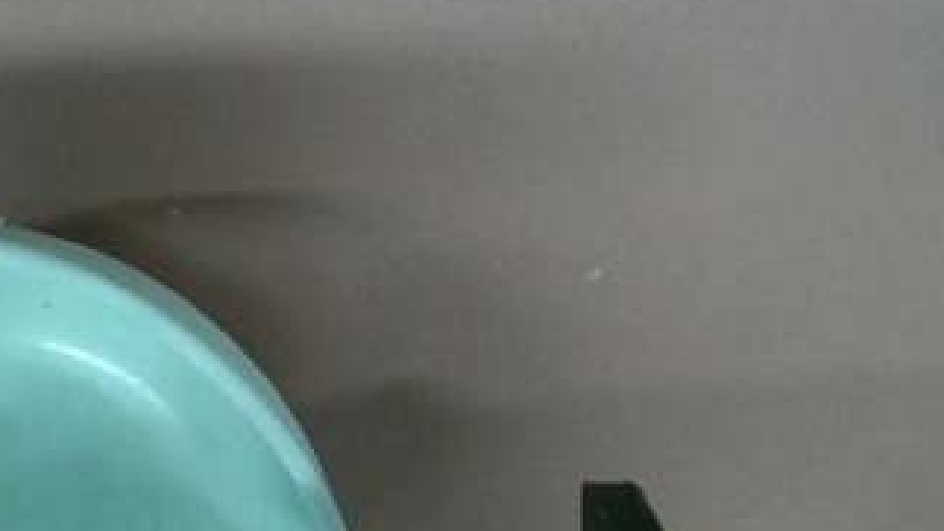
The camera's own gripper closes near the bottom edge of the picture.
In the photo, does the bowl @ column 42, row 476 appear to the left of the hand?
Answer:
Yes.
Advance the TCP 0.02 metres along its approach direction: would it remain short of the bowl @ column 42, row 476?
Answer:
Yes.
